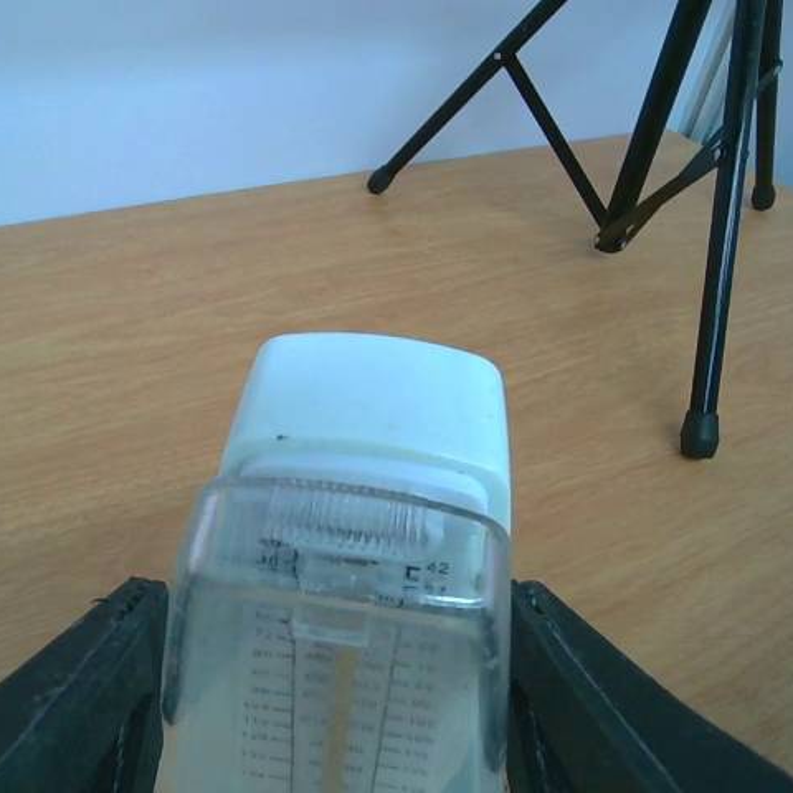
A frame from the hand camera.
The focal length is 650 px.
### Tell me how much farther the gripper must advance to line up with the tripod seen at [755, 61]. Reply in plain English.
Only counting the approach direction, the tripod seen at [755, 61] is forward of the fingertip plane by 306mm.

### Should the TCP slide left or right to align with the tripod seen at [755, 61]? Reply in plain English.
The tripod seen at [755, 61] lies to the gripper's right.

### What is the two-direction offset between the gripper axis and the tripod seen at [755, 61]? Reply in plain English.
The sideways and vertical offset from the gripper's axis to the tripod seen at [755, 61] is 215mm right and 81mm up.

